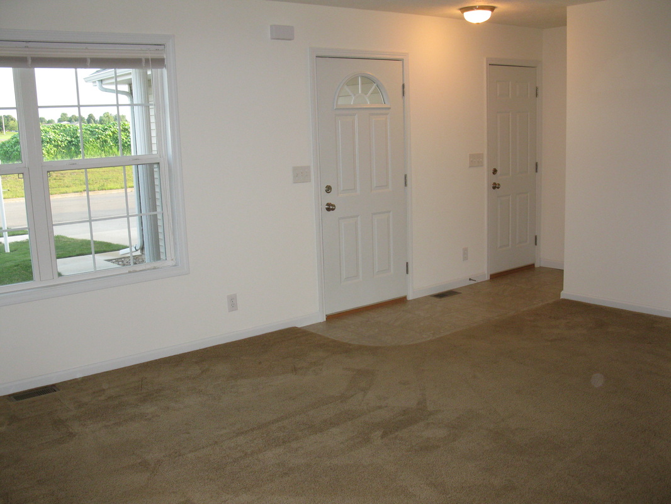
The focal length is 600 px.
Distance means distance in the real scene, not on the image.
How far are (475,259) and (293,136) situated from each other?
93.1 inches

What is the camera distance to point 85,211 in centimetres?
376

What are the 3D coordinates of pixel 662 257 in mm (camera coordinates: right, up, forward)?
(2494, -46, 4594)

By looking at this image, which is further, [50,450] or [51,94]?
[51,94]

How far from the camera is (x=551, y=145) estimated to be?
6.26 m

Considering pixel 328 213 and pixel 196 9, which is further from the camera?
pixel 328 213

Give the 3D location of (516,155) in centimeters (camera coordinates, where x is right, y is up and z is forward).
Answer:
(183, 98, 609)

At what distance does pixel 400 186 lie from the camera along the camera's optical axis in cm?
520

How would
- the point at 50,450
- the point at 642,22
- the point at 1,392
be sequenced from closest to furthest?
the point at 50,450 → the point at 1,392 → the point at 642,22

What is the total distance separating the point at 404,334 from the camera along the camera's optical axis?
174 inches

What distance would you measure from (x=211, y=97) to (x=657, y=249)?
3504 mm

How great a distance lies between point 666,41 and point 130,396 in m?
4.38

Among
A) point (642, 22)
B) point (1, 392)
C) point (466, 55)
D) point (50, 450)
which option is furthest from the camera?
point (466, 55)

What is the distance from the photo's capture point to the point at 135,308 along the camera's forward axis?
12.9ft

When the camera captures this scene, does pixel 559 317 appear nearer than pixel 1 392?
No

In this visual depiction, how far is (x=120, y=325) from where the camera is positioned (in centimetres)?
389

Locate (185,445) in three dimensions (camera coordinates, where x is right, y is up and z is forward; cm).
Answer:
(-73, -94, 293)

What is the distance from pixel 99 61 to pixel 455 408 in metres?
2.89

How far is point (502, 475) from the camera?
8.40 feet

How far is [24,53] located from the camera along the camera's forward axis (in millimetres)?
3375

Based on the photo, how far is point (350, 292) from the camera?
16.4ft

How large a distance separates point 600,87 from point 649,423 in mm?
2858

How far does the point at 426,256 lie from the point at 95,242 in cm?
287
